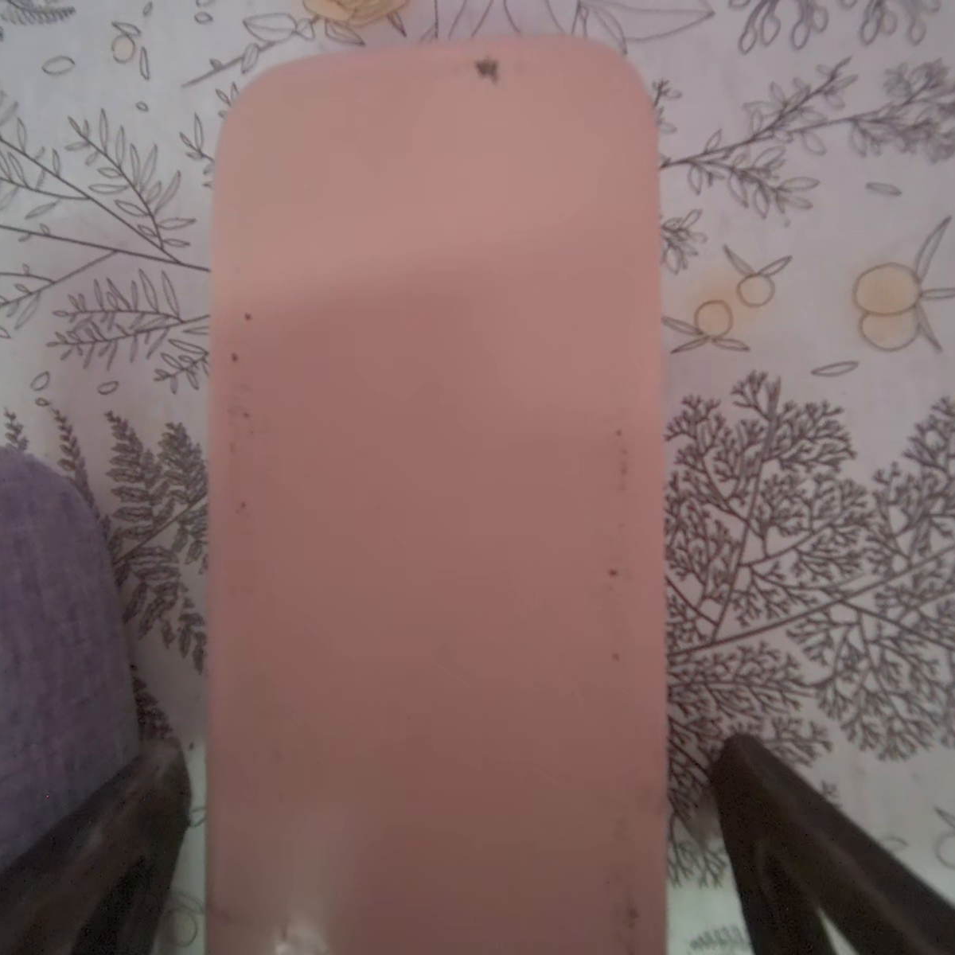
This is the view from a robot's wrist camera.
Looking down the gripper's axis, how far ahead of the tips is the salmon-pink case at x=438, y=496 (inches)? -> 0.3 in
